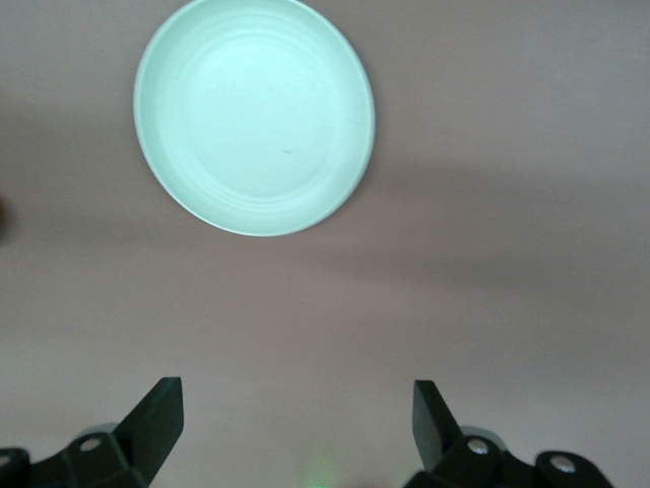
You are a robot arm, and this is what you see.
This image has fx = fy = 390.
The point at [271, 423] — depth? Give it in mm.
559 millimetres
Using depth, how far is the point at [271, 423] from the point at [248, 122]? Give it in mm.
412 millimetres
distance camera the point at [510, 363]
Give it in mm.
519 millimetres
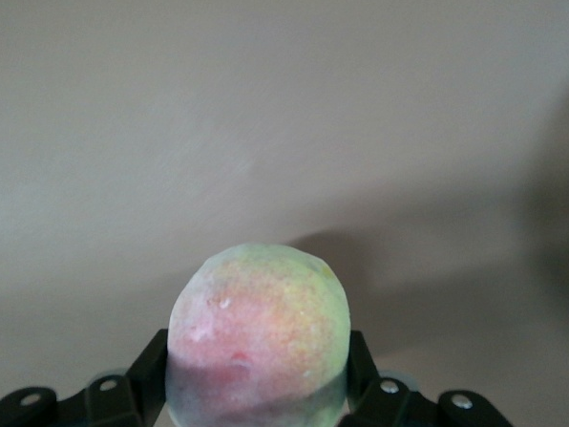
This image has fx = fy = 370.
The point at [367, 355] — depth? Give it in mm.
131 millimetres
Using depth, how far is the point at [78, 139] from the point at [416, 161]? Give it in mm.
217 millimetres
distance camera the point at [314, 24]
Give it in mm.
218 millimetres
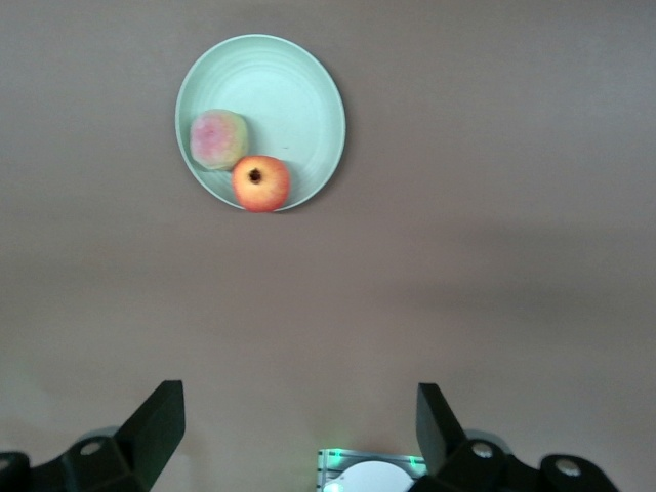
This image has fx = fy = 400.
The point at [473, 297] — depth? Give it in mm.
607 millimetres
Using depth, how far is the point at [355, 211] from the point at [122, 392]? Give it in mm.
524 millimetres
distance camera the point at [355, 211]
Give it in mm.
580 millimetres
